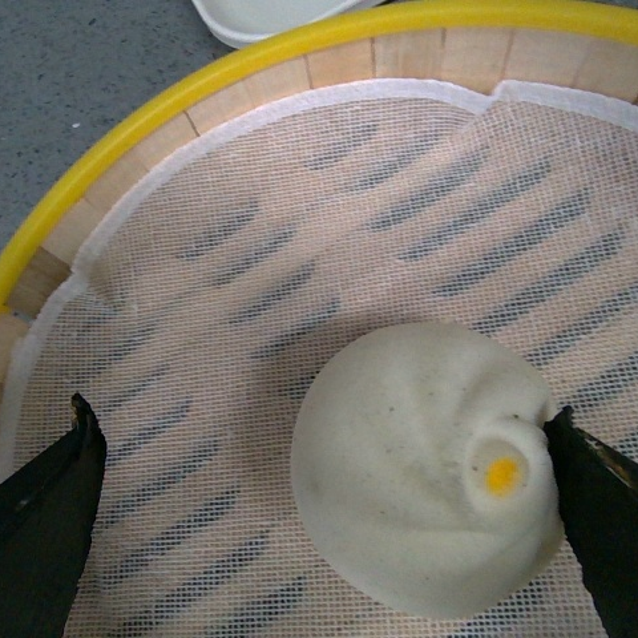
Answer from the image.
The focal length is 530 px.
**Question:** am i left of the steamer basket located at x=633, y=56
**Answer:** yes

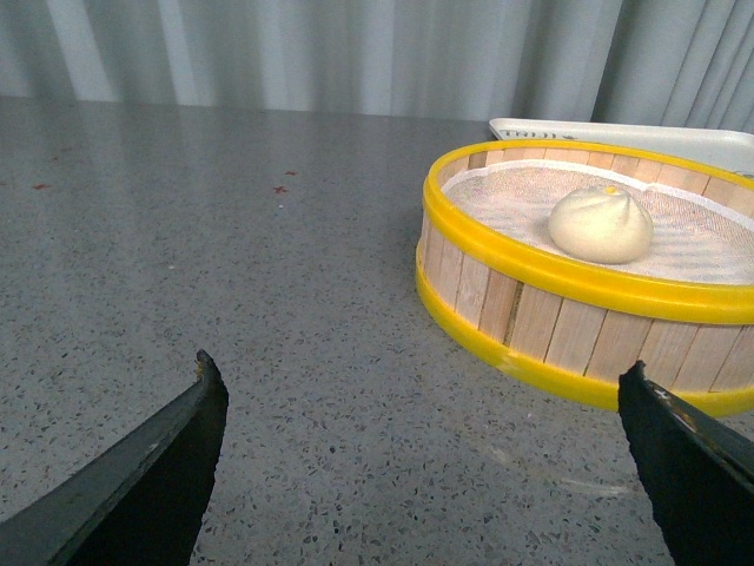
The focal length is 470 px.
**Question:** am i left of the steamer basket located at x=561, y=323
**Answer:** yes

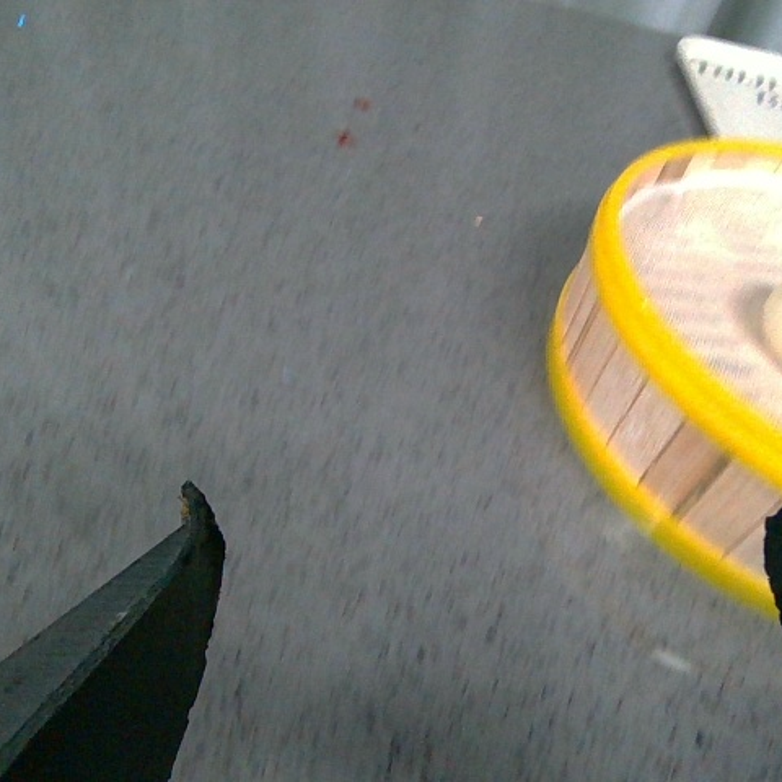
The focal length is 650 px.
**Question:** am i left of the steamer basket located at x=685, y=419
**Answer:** yes

